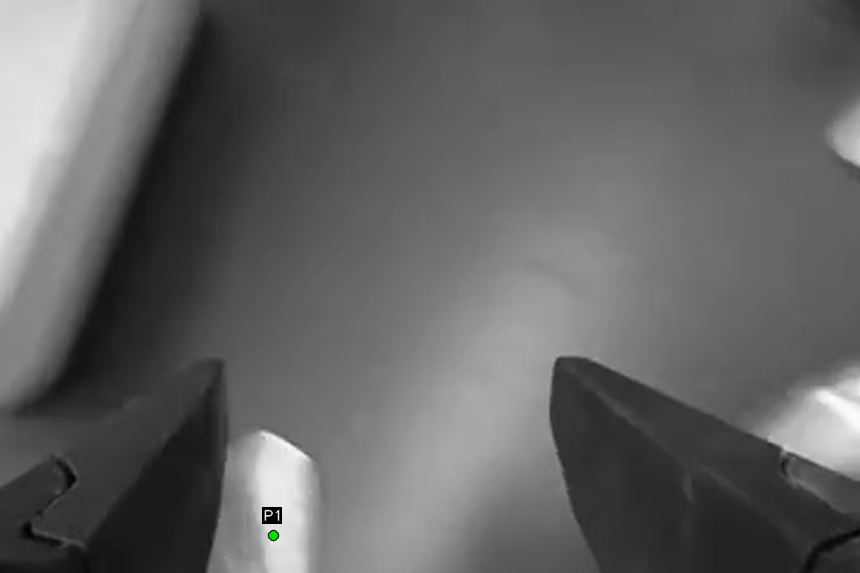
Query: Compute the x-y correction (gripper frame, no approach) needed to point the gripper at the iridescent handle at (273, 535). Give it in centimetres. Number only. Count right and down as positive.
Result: -2.4, 9.3
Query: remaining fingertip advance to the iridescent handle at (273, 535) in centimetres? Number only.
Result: 8.2
